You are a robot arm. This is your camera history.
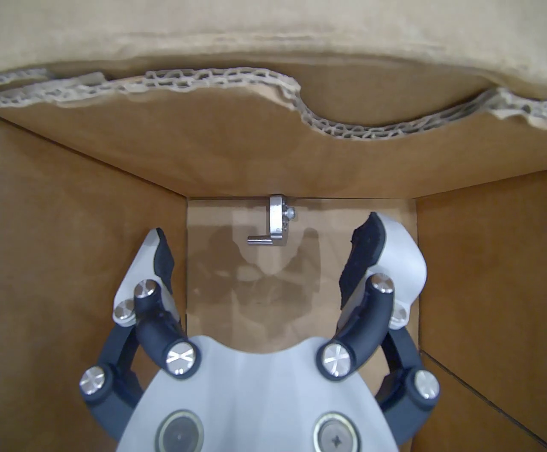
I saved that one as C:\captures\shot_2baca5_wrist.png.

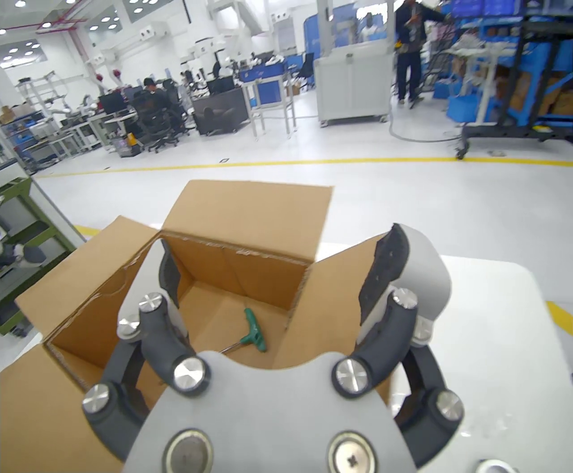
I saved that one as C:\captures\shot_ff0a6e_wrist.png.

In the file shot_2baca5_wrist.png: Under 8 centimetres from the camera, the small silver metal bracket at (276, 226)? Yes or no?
no
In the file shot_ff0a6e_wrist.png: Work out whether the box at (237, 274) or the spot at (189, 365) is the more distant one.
the box at (237, 274)
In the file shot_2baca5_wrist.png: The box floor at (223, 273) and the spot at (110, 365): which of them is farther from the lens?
the box floor at (223, 273)
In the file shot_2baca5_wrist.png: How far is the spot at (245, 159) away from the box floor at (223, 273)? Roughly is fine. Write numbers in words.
thirteen centimetres
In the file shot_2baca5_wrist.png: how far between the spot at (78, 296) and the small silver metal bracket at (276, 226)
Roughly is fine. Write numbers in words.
twelve centimetres
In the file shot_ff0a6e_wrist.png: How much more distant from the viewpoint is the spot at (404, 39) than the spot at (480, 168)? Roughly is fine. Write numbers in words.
eighty-five centimetres
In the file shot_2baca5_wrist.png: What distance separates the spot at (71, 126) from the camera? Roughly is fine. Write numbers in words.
six centimetres
